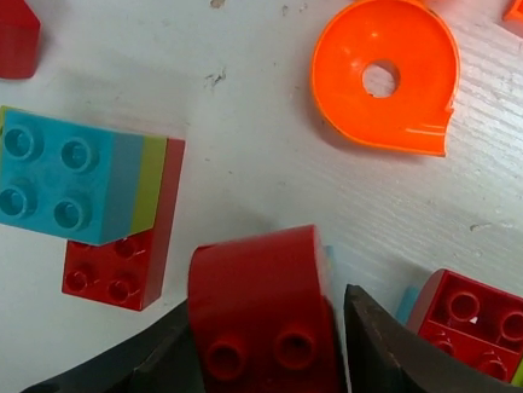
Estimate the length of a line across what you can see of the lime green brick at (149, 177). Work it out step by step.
Real size ≈ 3.1 cm
Endpoints: (142, 230), (156, 137)
Apparent size = √((156 − 142)² + (230 − 137)²) = 94 px
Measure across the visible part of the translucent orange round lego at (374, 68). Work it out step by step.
Real size ≈ 4.6 cm
Endpoints: (313, 58), (455, 83)
Apparent size = √((455 − 313)² + (83 − 58)²) = 144 px
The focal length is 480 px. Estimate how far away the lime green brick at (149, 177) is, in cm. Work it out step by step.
Distance from the camera = focal length × real size ÷ apparent size = 480 × 3.1 ÷ 94 = 15.8 cm
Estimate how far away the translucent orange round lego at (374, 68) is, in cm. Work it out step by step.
Distance from the camera = focal length × real size ÷ apparent size = 480 × 4.6 ÷ 144 = 15.3 cm
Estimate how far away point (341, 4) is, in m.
0.167
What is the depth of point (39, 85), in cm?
18.2
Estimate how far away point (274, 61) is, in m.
0.172
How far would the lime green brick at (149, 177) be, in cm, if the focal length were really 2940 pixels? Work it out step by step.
Distance from the camera = focal length × real size ÷ apparent size = 2940 × 3.1 ÷ 94 = 97.0 cm
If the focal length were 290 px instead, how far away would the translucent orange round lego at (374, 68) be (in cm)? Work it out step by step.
Distance from the camera = focal length × real size ÷ apparent size = 290 × 4.6 ÷ 144 = 9.3 cm
